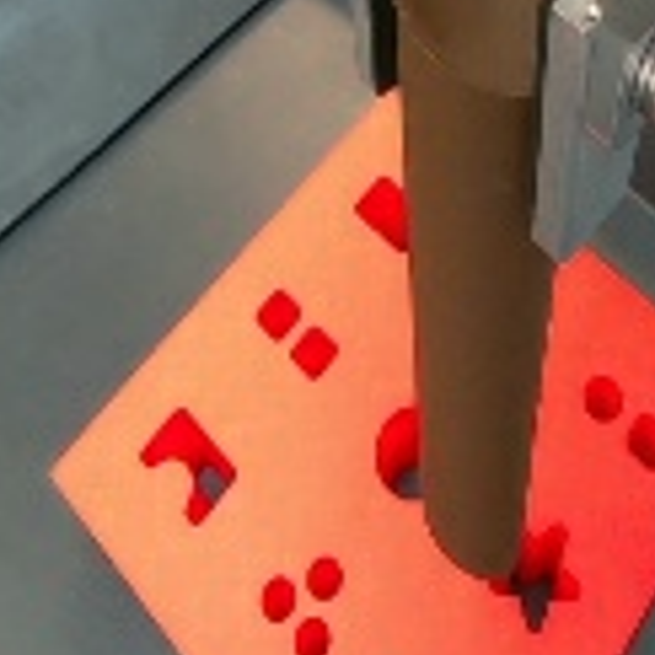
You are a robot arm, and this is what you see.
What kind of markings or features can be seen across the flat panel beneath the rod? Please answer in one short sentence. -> The panel bears scattered red shapes, including rounded squares and ovals, some of which appear to be openings.
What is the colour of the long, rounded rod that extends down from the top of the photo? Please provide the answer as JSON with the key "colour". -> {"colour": "brown"}
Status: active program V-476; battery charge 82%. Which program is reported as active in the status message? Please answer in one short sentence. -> The active program is V-476.
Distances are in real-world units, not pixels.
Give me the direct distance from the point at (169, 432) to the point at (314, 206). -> 4.4 inches
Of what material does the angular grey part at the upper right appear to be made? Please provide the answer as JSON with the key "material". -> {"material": "metal"}
